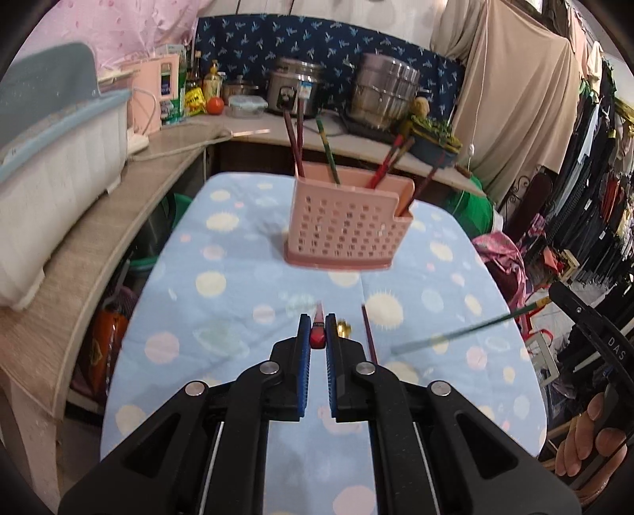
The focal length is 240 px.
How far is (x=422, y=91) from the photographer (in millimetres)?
986

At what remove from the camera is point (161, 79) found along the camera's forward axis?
0.466 m

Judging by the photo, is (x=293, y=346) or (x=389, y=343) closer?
(x=293, y=346)

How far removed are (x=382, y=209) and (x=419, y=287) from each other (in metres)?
0.165

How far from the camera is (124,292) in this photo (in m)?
0.449

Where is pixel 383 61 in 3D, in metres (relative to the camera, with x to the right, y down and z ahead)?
(0.250, -0.745, 0.681)

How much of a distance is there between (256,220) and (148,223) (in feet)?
1.092

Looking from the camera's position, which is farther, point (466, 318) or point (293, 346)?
point (466, 318)

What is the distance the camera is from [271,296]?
0.331 meters

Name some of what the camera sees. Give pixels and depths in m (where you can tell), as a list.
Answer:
- white bin (52, 150)
- gold spoon (343, 329)
- pink perforated utensil basket (349, 233): 0.346 m
- rice cooker (295, 93): 0.812 m
- oval table (222, 277): 0.335 m
- wooden counter (99, 222)

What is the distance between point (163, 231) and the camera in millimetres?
597

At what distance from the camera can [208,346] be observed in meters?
0.259

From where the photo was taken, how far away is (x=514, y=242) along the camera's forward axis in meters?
1.171

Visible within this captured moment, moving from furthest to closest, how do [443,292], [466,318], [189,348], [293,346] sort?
[443,292]
[466,318]
[189,348]
[293,346]

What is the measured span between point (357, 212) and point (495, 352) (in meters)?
0.346

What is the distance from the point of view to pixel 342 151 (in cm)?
72.6

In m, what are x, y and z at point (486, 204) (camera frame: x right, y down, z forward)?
(0.872, -0.273, 1.027)

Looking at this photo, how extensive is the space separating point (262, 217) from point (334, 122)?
773 mm
